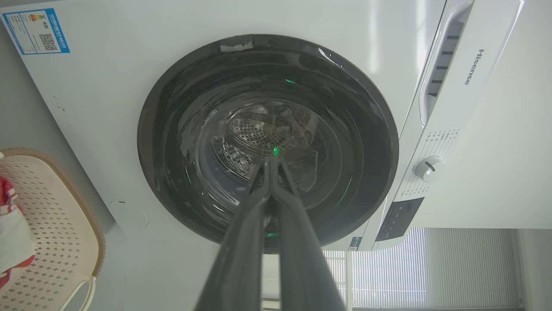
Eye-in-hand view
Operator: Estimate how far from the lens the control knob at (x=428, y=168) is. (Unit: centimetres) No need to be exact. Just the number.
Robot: 44
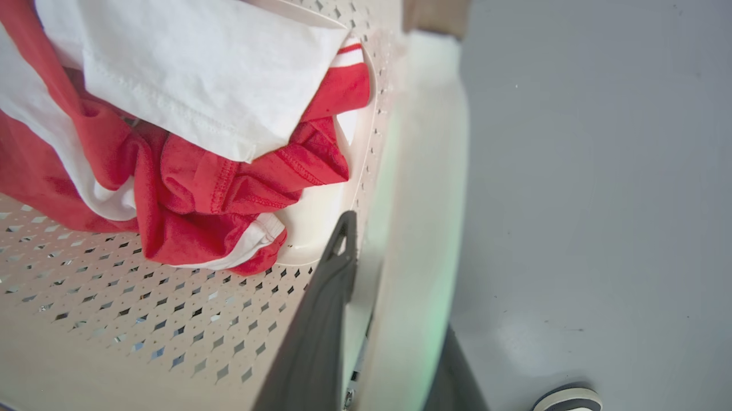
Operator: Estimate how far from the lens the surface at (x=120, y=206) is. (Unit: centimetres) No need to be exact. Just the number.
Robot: 17
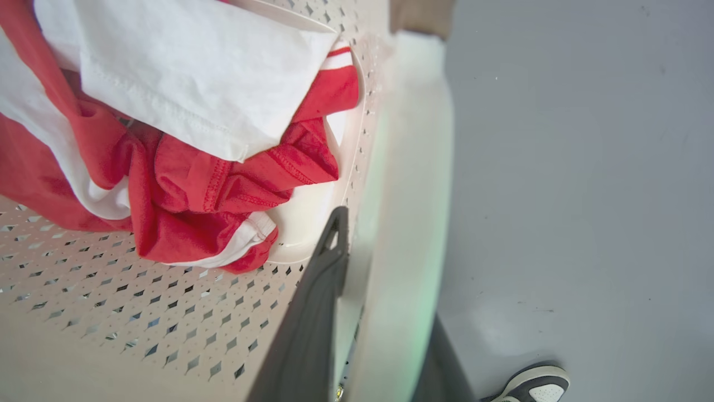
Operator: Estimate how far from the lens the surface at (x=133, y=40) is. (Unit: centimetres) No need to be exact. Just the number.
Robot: 14
